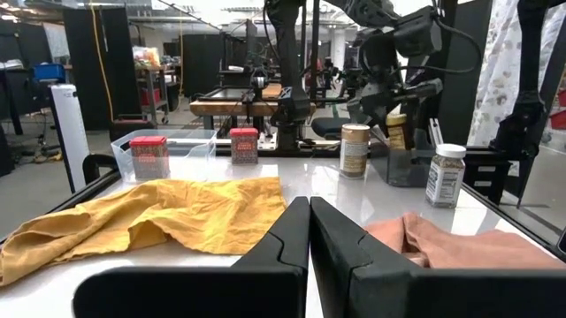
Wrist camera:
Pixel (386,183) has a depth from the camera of 23.7 in.
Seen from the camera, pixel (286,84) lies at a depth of 28.6 in.
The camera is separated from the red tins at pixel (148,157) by 22.9 in.
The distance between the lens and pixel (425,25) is 18.4 in.
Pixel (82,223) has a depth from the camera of 15.7 in.
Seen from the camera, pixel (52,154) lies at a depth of 133.0 in.
